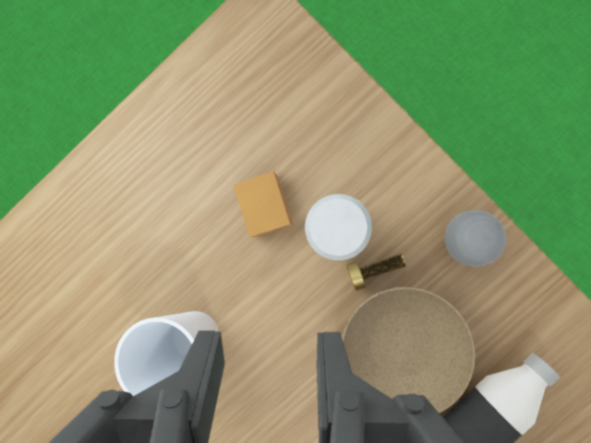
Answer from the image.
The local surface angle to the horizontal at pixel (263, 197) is 0°.
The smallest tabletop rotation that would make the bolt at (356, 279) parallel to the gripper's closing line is 20°.
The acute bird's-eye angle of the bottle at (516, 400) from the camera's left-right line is 45°.
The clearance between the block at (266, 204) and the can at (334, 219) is 2.5 cm.
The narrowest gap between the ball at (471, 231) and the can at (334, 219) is 8.1 cm.
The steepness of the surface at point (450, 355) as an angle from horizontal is 39°.
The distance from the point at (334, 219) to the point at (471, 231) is 15.1 cm.
